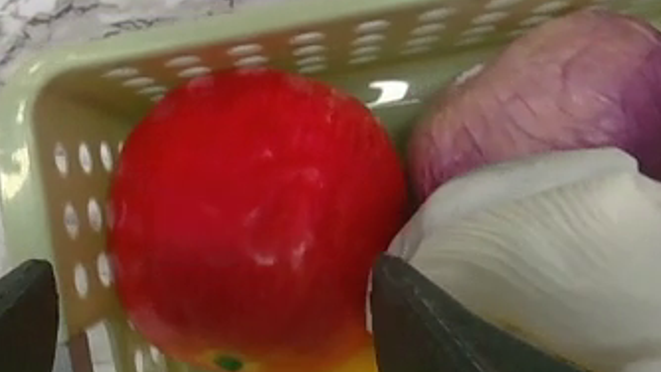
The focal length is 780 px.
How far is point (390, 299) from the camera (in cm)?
12.8
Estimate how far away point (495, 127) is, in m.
0.17
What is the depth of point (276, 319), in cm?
17.4
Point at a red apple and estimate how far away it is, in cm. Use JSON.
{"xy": [258, 190], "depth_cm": 17.2}
